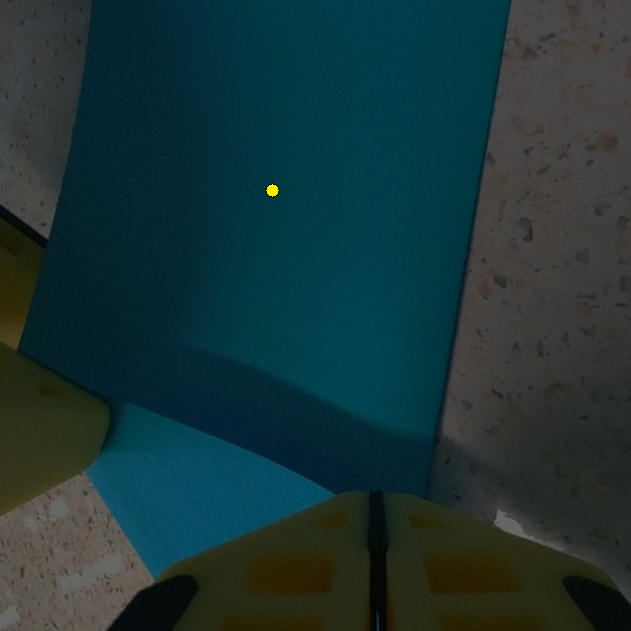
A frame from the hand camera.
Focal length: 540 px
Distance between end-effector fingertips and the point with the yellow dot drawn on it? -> Around 7.6 cm.
